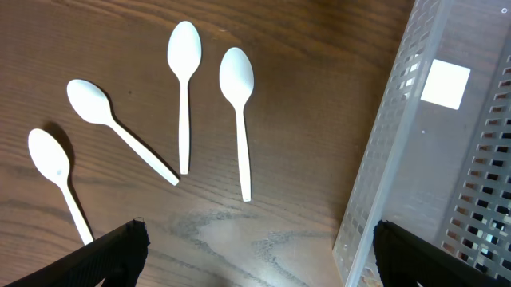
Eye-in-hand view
- alignment offset from the gripper axis to the white spoon at (185,50): Left by 7.8cm / up by 4.0cm
- the white container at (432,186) left or right of hand: Right
- depth reading for the white container: 28.0cm
